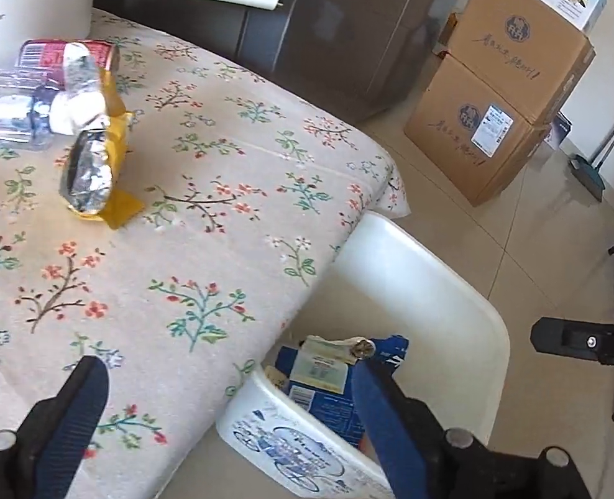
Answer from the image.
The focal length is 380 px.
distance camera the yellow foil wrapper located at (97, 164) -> 0.172 metres
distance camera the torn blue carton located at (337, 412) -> 0.437 metres
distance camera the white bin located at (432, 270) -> 0.381 metres
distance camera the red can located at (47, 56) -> 0.231 metres
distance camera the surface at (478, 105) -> 0.917 metres
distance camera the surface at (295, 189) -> 0.284 metres
